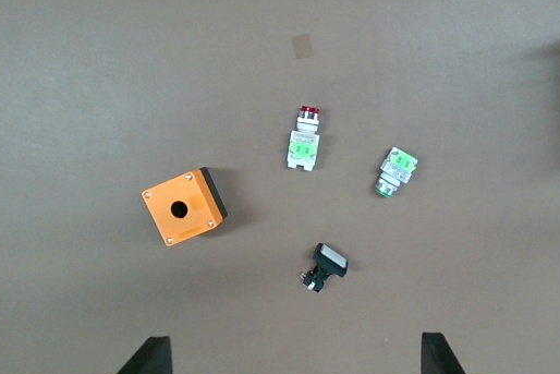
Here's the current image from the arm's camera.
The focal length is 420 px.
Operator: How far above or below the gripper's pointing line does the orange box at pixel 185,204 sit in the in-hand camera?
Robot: up by 0.6 cm
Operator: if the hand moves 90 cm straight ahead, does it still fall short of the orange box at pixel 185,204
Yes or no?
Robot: no
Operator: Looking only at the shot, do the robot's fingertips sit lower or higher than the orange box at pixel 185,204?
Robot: lower
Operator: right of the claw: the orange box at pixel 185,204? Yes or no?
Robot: no
